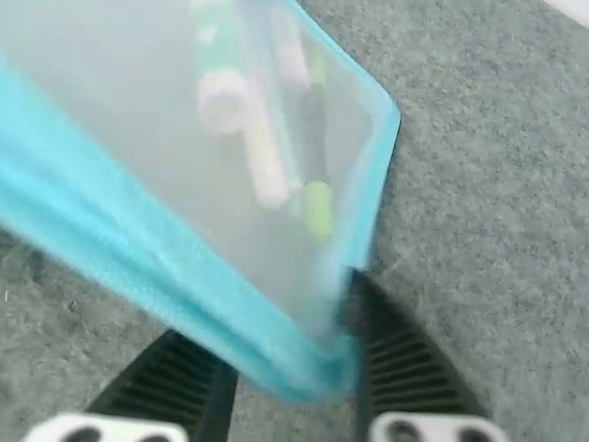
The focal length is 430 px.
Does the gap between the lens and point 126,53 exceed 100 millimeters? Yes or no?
yes
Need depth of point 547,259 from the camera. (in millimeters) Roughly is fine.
Roughly 245 millimeters.
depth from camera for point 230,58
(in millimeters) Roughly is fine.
Its depth is about 230 millimeters.
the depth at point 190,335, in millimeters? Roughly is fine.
About 100 millimeters from the camera.
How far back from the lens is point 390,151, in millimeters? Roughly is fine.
It's roughly 236 millimeters from the lens.
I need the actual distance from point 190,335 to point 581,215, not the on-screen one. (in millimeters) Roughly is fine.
Roughly 261 millimeters in a straight line.
